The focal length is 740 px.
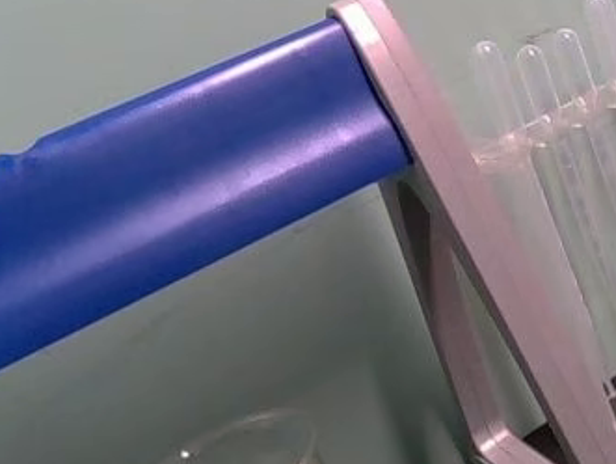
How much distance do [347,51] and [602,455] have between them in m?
0.22

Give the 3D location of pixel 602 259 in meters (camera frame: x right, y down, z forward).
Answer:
(0.206, 0.020, 0.492)

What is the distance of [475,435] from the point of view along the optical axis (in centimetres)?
46.1

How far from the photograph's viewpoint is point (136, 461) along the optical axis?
449 millimetres

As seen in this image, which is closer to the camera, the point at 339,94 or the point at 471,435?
the point at 339,94

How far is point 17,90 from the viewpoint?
411mm

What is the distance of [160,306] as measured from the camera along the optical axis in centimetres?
43.9

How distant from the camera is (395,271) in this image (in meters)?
0.47

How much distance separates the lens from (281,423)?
393mm

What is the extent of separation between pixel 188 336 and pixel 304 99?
7.44 inches

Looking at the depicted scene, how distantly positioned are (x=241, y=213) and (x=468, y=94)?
228mm

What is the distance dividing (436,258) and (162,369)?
6.72 inches

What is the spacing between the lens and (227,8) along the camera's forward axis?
16.93 inches

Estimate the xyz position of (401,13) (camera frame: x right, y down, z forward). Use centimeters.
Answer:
(5.9, -13.7, 45.5)

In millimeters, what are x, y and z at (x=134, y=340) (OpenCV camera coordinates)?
(-96, 61, 437)

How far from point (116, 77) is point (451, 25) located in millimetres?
207

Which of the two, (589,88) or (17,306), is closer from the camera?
(17,306)

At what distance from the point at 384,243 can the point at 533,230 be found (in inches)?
3.77

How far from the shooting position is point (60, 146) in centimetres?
29.8

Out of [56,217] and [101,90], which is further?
[101,90]

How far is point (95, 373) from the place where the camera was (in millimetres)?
435
